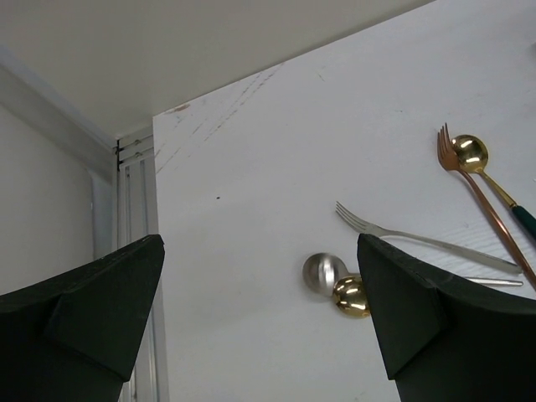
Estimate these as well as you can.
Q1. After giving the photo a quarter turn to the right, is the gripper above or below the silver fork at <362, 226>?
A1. Above.

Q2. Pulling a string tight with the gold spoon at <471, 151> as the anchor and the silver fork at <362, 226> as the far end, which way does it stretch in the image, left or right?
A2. Left.

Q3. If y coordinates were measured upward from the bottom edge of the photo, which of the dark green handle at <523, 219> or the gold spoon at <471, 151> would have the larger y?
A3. The gold spoon.

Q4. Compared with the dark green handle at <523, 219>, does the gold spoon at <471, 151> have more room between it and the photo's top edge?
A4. No.

